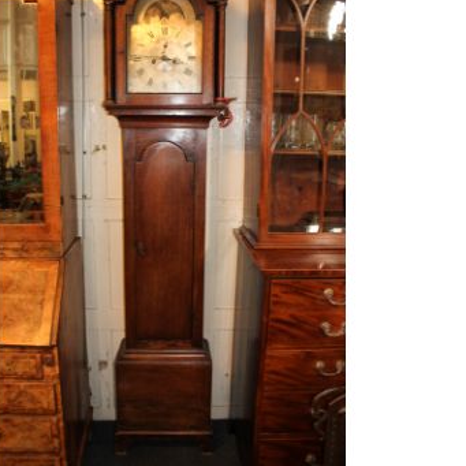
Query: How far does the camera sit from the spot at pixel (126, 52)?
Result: 2.65 m
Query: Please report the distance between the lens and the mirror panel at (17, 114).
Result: 2.52 m
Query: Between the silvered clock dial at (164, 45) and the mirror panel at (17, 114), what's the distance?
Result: 0.68 m
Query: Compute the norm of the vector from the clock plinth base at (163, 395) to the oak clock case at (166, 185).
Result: 0.94 m
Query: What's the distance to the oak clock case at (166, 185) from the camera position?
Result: 2.75 m
